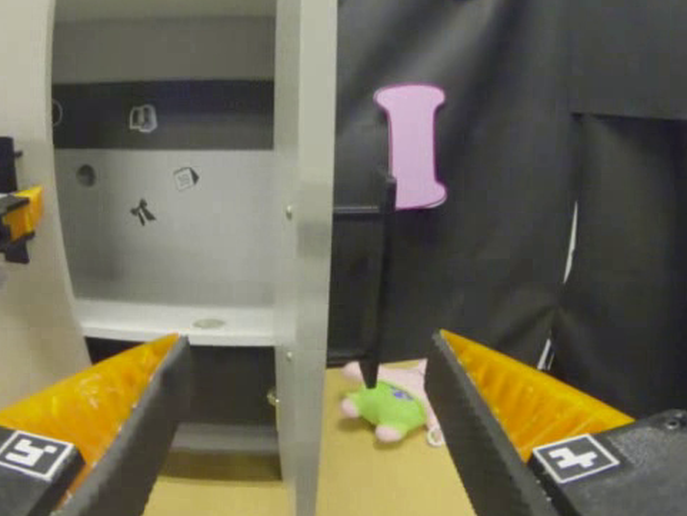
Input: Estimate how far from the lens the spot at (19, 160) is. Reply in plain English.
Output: The depth is 14.9 inches.
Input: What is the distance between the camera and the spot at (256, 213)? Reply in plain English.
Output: Maybe 33.5 inches.
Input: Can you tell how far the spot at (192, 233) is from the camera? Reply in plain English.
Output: About 33.3 inches.
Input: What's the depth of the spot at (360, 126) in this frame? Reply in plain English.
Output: Estimated at 42.8 inches.
